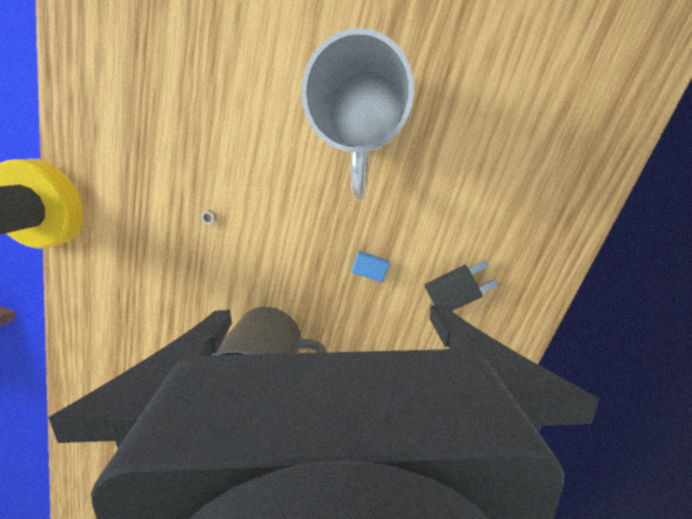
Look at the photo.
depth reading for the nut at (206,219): 34.8 centimeters
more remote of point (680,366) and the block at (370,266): point (680,366)
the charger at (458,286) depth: 32.5 centimeters
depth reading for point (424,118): 30.1 centimeters
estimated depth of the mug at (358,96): 29.7 centimeters
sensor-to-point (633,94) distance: 27.9 centimeters
